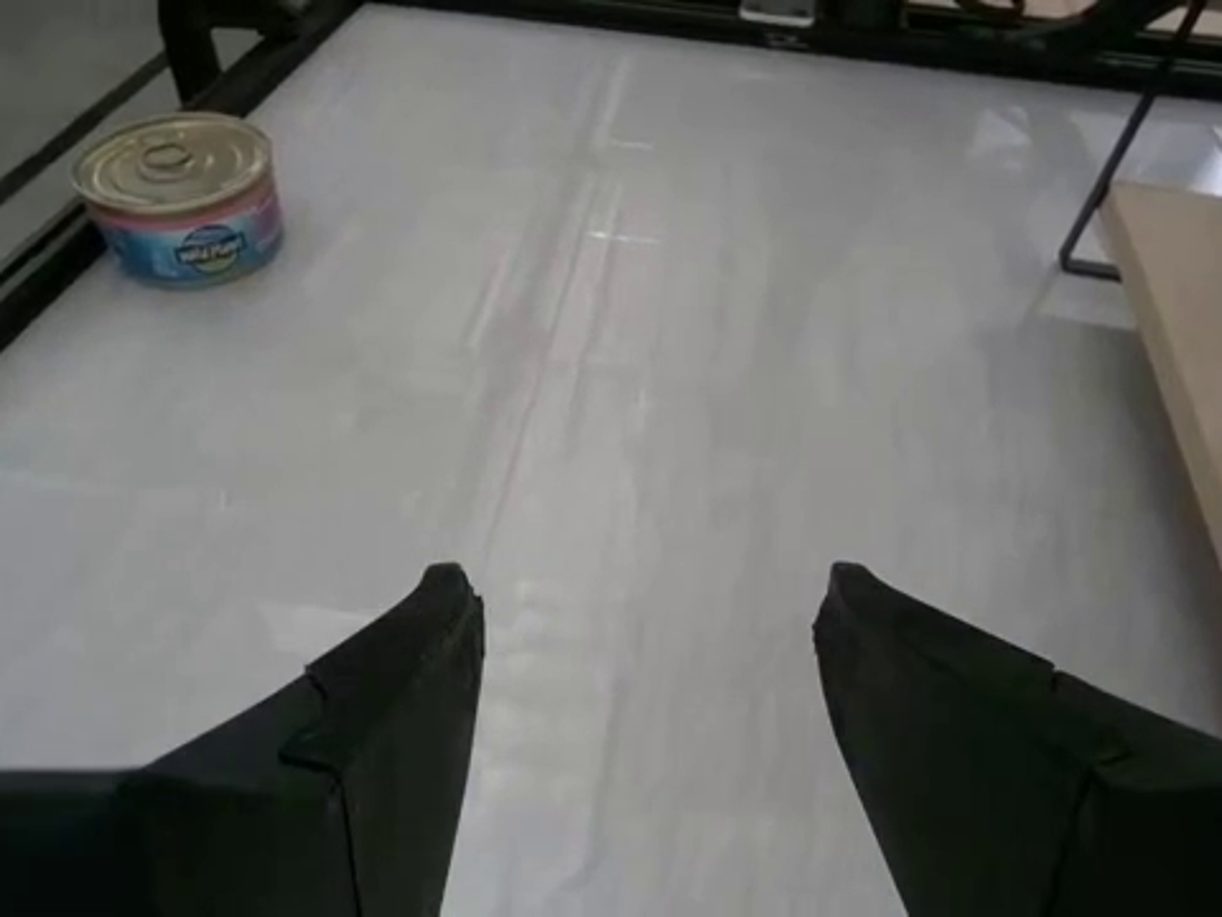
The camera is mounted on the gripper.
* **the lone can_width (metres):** 0.077
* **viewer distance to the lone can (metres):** 0.354
